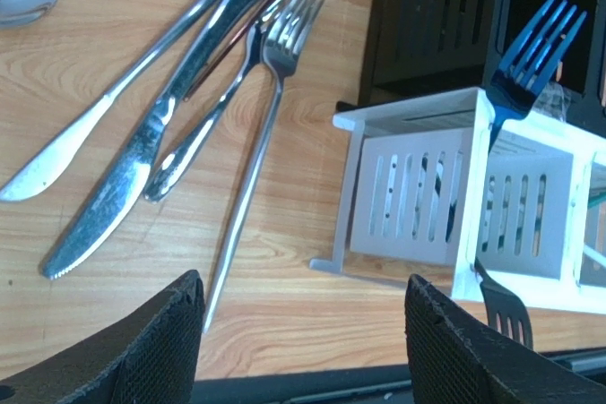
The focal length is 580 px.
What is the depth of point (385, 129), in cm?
37.7
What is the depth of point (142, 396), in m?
0.09
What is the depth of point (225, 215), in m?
0.36
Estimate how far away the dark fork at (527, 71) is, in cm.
29.0
